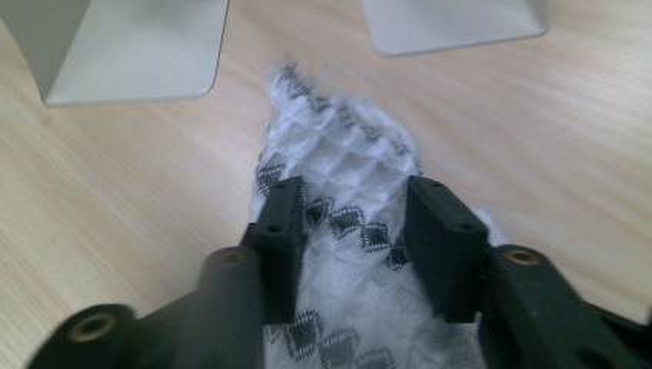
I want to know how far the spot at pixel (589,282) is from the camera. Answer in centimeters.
11.6
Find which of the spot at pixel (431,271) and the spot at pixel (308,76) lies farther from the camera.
spot at pixel (308,76)
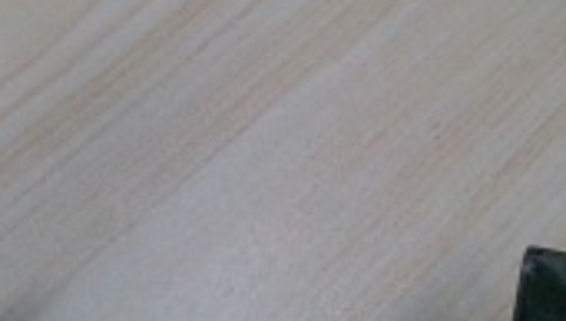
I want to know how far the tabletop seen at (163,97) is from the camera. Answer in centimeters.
13.1
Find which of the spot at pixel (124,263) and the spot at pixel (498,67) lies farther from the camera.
spot at pixel (498,67)
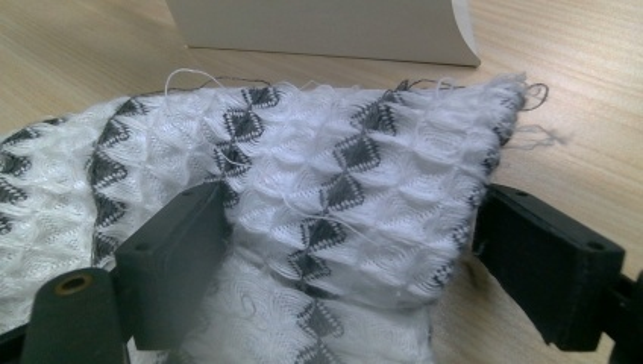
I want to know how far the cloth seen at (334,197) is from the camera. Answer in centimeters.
8.6
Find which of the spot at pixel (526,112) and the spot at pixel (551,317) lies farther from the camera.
spot at pixel (526,112)
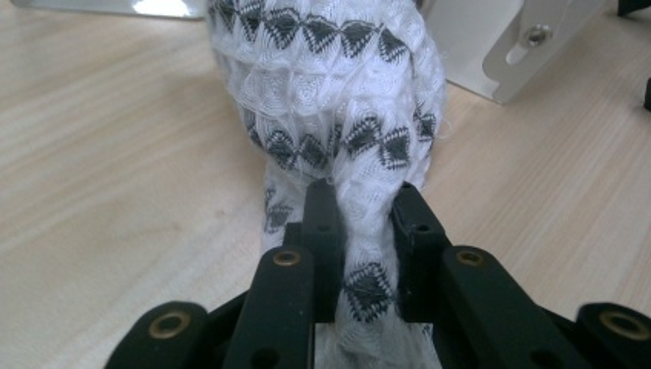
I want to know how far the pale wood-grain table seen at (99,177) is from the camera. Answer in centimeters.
12.1
